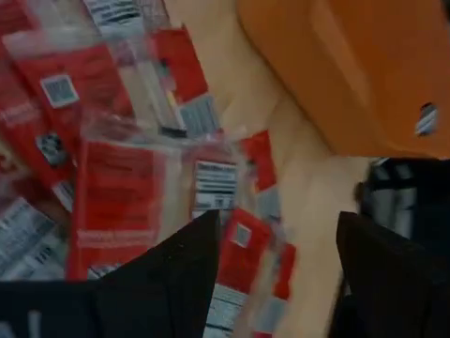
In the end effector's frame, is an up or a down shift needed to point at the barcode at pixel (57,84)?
Up.
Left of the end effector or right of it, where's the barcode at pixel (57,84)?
Left.
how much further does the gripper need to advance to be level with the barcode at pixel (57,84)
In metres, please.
0.060 metres.
